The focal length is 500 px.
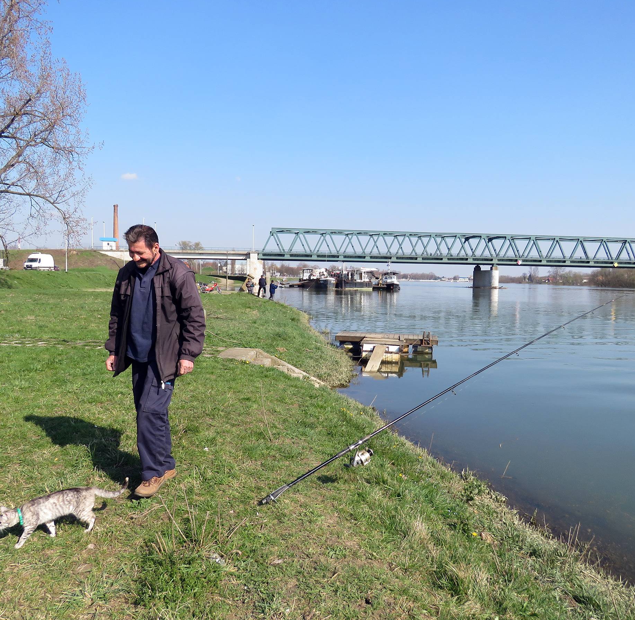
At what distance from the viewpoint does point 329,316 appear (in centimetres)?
3690

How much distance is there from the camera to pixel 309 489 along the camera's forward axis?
4688 mm

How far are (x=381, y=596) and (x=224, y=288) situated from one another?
45.3 m

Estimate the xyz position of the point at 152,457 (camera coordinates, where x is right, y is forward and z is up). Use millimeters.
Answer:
(-1378, 4200, -1234)

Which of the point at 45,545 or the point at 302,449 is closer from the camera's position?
the point at 45,545

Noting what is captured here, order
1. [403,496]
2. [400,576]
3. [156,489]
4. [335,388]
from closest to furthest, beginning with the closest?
[400,576], [156,489], [403,496], [335,388]

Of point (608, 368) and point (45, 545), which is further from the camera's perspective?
point (608, 368)

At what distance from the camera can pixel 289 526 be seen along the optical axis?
12.9 ft

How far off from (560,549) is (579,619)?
5.11ft

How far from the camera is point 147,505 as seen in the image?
4016mm

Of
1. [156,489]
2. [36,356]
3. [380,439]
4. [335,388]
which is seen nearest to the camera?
[156,489]

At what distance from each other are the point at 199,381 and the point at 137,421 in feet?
14.8

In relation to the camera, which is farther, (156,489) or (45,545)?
(156,489)

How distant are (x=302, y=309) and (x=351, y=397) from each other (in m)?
29.1

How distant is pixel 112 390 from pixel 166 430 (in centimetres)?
351

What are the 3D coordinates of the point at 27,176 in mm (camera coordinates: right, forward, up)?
(-13495, 23545, 6189)

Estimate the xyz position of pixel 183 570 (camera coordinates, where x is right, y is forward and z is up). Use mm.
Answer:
(-847, 3177, -1659)

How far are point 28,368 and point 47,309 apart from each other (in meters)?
11.1

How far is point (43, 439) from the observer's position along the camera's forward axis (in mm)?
5250

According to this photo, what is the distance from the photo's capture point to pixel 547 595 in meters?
3.73

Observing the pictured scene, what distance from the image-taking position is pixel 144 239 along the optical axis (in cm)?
402

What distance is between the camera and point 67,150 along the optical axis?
942 inches

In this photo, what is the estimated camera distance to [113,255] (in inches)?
2848
